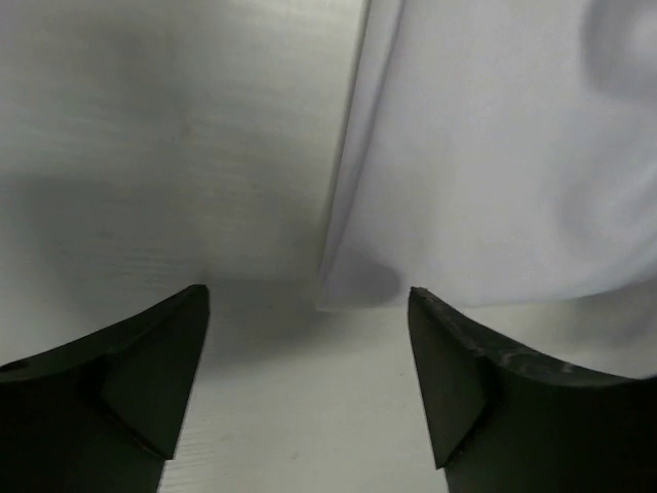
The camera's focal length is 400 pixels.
Pixel (x=530, y=468) and pixel (x=272, y=225): which of them is farther from the lens?

pixel (x=272, y=225)

From the camera, how far is pixel (x=311, y=104) (cm)?

12.9 centimetres

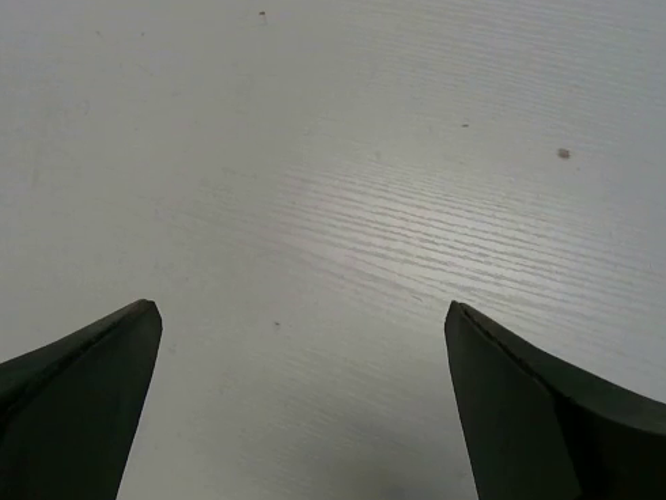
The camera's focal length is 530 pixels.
Pixel (x=125, y=328) and pixel (x=468, y=228): which of them is farther from the lens?

pixel (x=468, y=228)

From the camera, how far is pixel (x=152, y=182) (cm)?

34.8 centimetres

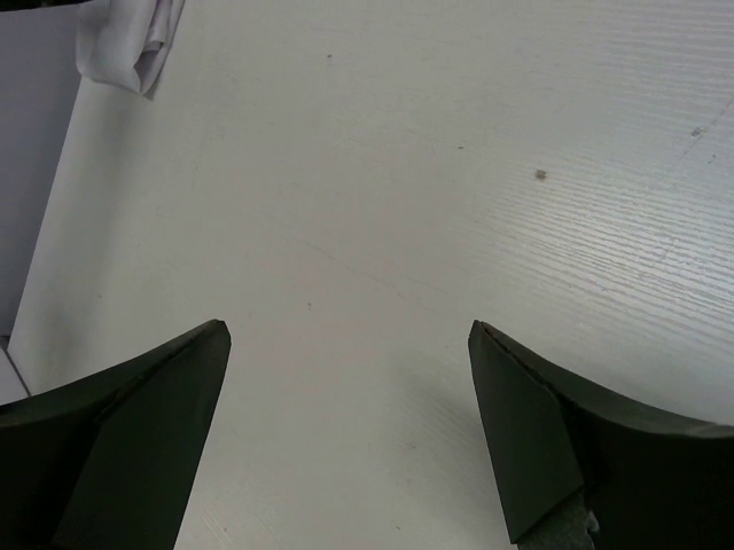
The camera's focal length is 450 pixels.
Pixel (x=262, y=376) and pixel (x=507, y=284): which of them is farther from the lens?

pixel (x=262, y=376)

From the camera, how far is pixel (x=336, y=79) (cm)?

35.5 centimetres

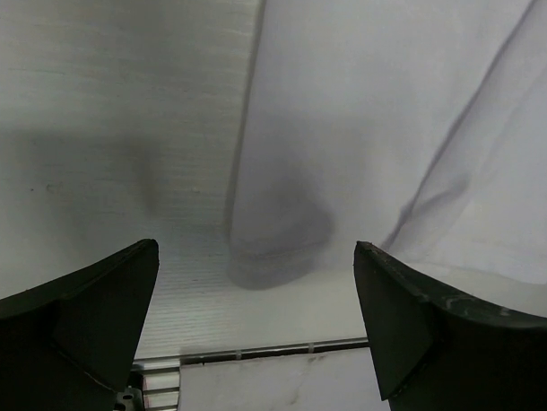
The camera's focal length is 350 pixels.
Pixel (x=69, y=153) and pixel (x=215, y=230): which of them is farther from the lens?

pixel (x=215, y=230)

From the camera, how far is pixel (x=386, y=346) (cm)?

10.6 centimetres

